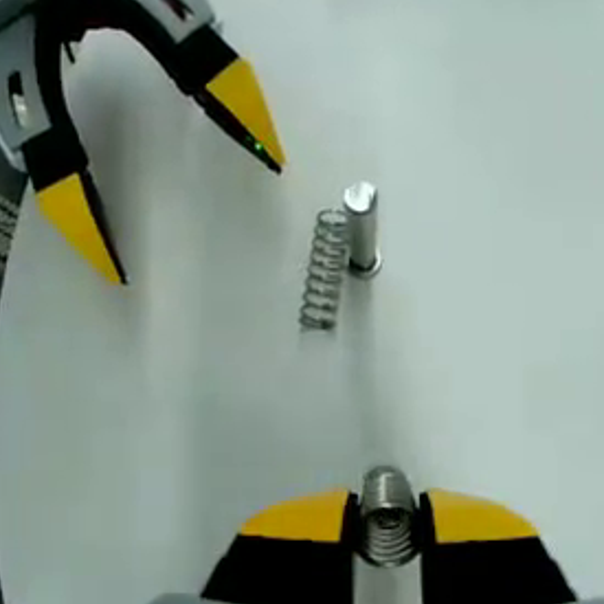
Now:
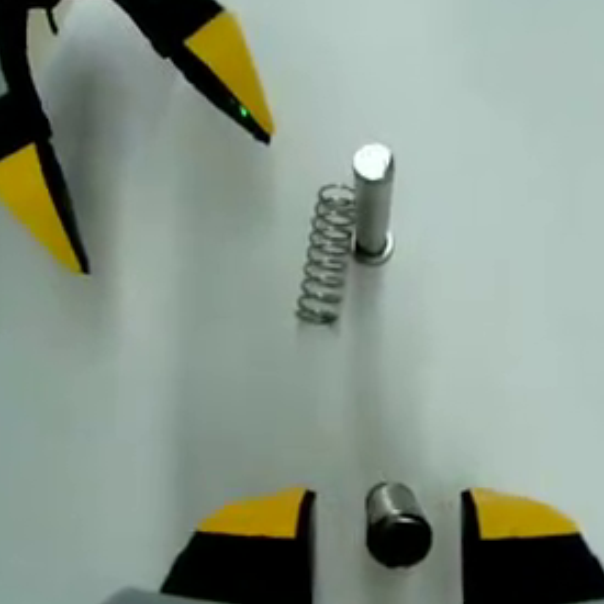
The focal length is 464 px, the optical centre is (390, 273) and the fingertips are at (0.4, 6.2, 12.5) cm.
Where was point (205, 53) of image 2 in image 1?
[223, 96]
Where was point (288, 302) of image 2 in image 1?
[293, 310]
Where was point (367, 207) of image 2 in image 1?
[357, 232]
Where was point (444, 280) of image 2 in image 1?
[427, 291]
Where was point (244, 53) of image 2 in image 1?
[258, 95]
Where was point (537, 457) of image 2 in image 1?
[508, 459]
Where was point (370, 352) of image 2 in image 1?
[363, 356]
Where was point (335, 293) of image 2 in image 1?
[332, 303]
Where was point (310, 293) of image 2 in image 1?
[311, 303]
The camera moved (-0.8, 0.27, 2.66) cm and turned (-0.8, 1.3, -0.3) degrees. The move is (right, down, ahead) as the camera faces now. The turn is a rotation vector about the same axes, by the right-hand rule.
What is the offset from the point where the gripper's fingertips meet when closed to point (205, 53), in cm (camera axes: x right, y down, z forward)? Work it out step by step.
In image 1: (223, 96)
Lens distortion: too large to triangulate
Depth ≈ 13.6 cm
Right of the camera ≈ -6.3 cm
Down from the camera ≈ -7.5 cm
From the fingertips = (right, down, depth) − fingertips = (-6.3, -7.5, 13.6) − (0.4, 6.2, 12.5) = (-6.7, -13.7, 1.1) cm
Would the fingertips close on that exact spot? no
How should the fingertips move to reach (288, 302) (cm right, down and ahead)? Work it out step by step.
In image 1: (293, 310)
Lens distortion: small
With the camera's turn undone = (293, 310) rotated by (0.8, -1.3, 0.3) degrees = (282, 303)
Parallax in x = 282 − 288 = -6 px, too small to triangulate
Depth ≈ 17.0 cm
Right of the camera = (x − centre x) × depth ÷ focal length = (288 − 390) × 17.0 ÷ 464 = -3.7 cm
Down from the camera = (y − centre y) × depth ÷ focal length = (302 − 273) × 17.0 ÷ 464 = 1.1 cm
From the fingertips = (right, down, depth) − fingertips = (-3.7, 1.1, 17.0) − (0.4, 6.2, 12.5) = (-4.1, -5.1, 4.5) cm
Would the fingertips close on that exact spot? no
